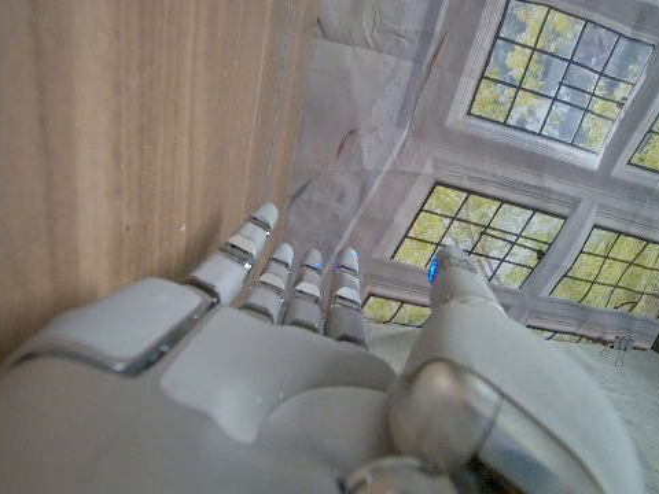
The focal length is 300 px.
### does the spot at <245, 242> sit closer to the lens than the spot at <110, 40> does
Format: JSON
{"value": false}

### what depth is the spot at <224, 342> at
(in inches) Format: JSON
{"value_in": 2.7}

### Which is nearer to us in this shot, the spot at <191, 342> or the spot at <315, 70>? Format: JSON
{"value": "spot at <191, 342>"}

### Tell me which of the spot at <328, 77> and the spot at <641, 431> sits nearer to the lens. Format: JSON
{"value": "spot at <328, 77>"}

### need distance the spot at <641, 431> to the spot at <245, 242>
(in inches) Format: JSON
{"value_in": 40.9}

